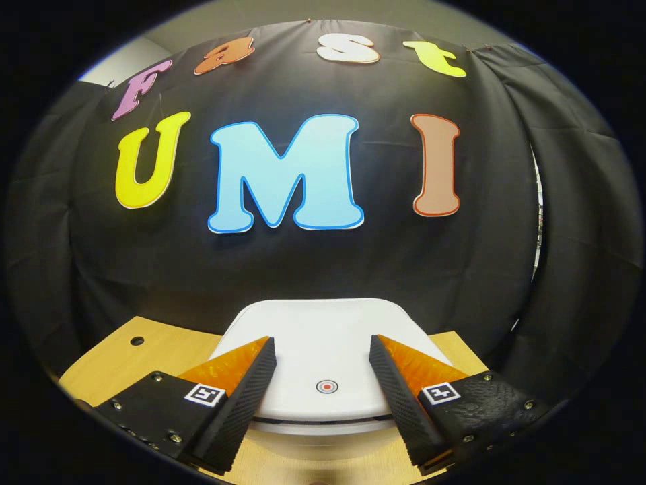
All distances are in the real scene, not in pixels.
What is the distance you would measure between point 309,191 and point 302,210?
4.6 centimetres

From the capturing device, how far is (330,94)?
0.396m

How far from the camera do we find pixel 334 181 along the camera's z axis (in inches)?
16.55

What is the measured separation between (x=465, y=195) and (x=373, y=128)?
0.308 meters

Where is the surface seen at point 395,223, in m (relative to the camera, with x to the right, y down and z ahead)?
(0.165, -0.049, 0.469)

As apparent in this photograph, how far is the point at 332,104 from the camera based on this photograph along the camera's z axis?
0.401 m

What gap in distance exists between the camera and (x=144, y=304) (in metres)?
0.508

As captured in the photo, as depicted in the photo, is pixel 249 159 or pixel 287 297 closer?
pixel 249 159

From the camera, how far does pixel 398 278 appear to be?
0.512 meters

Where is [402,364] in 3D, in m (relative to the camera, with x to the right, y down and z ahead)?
(0.046, 0.079, 0.097)

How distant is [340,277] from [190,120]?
611 mm

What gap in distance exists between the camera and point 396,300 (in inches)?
20.75

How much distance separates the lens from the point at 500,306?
487 millimetres

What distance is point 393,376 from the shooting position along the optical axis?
0.087 metres

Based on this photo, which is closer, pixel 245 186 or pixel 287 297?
pixel 245 186

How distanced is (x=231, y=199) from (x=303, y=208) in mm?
163

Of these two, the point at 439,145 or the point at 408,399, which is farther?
the point at 439,145

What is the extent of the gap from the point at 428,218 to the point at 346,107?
1.180 ft

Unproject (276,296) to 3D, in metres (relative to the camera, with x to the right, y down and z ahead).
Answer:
(-0.114, 0.150, 0.499)

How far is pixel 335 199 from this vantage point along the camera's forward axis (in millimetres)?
426

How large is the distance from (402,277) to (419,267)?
2.24 inches
